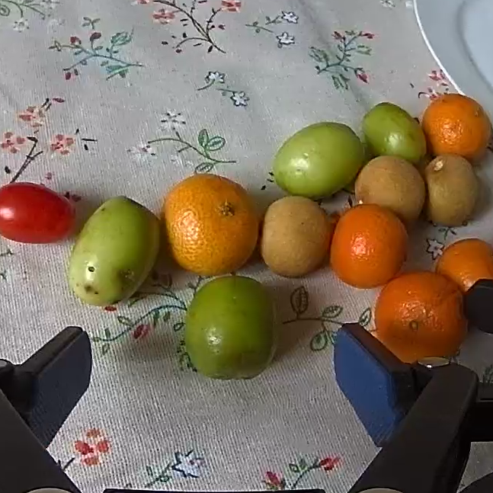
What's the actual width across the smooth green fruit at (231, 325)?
Roughly 2.7 centimetres

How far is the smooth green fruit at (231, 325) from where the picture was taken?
Roughly 16.4 centimetres

